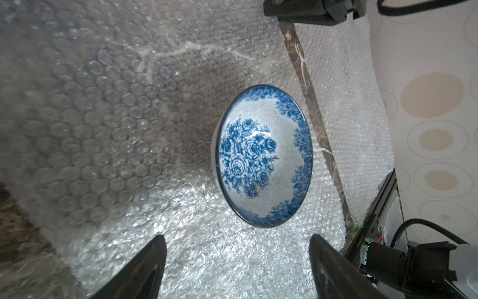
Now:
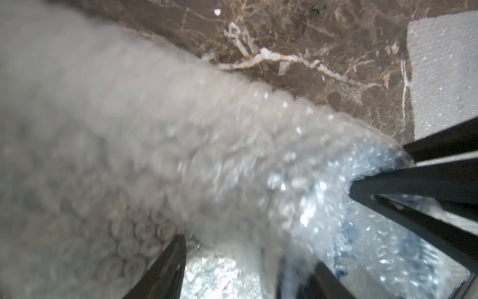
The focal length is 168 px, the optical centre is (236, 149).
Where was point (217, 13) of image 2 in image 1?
[149, 20]
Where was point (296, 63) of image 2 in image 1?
[214, 49]
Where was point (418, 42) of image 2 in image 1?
[304, 31]
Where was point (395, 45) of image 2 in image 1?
[288, 34]
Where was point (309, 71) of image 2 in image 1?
[225, 55]
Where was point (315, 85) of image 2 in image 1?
[231, 64]
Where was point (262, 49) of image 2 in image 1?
[187, 42]
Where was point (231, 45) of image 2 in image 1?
[163, 40]
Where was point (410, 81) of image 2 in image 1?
[304, 58]
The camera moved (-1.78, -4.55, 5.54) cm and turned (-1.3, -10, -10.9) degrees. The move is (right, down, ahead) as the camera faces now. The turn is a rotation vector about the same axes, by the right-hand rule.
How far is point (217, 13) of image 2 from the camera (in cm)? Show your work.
Match in image 1: (149, 20)
Lens distortion: small, but non-square pixels can throw off triangulation
Depth ≈ 10.1 cm
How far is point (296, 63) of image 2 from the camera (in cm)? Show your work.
Match in image 1: (214, 49)
Lens distortion: small, but non-square pixels can throw off triangulation
Depth ≈ 12.8 cm
